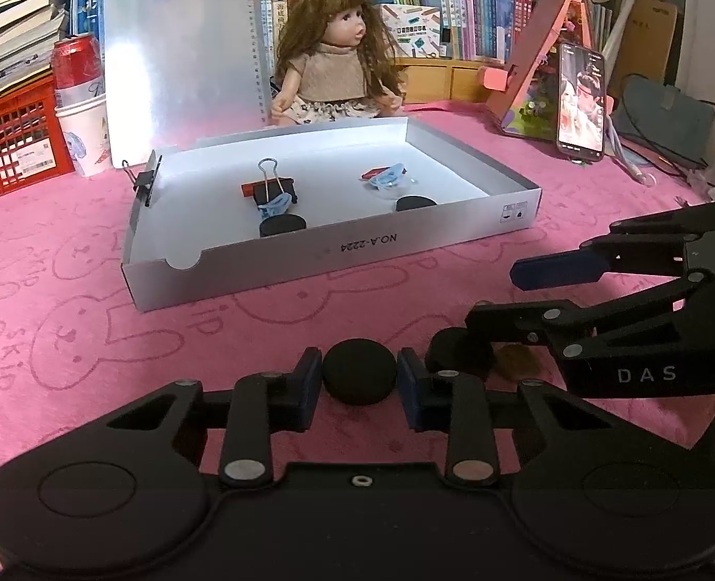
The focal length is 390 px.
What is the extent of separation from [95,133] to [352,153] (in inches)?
12.75

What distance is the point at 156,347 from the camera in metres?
0.19

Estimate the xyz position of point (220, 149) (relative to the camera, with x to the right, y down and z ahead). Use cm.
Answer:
(-14.5, -14.6, 37.2)

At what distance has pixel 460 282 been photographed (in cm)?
24.0

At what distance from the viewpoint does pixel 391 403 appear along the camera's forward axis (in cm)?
16.7

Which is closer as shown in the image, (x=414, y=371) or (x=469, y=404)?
(x=469, y=404)

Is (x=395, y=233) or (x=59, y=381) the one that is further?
(x=395, y=233)

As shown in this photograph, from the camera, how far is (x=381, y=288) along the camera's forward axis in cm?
23.2

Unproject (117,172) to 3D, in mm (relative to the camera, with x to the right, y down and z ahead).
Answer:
(-292, -138, 391)

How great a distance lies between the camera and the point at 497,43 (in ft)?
2.11

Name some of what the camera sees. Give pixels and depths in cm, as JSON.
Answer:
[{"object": "black puck", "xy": [358, 370], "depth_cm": 16.2}, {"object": "grey tray", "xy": [389, 246], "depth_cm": 24.7}]

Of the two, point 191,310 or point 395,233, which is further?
point 395,233

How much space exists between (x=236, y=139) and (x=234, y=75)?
13.8cm

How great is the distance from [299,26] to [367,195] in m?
0.28

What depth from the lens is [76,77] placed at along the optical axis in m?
0.31

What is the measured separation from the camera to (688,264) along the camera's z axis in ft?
0.38

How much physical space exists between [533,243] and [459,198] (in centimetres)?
8.2

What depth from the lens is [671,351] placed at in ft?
0.29
